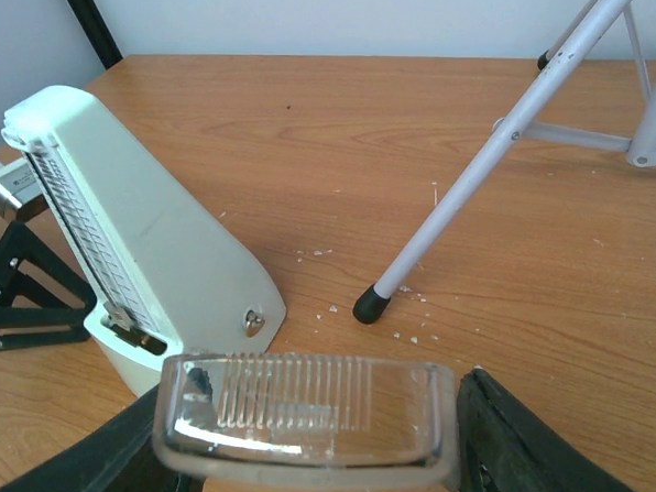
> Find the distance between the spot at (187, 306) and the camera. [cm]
about 22.2 centimeters
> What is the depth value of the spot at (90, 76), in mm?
about 797 millimeters
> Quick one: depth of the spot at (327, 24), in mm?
about 605 millimeters
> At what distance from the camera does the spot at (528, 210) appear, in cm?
about 35.9 centimeters
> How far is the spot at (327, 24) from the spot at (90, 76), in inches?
about 19.1 inches
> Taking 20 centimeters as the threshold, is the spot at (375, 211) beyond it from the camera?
yep
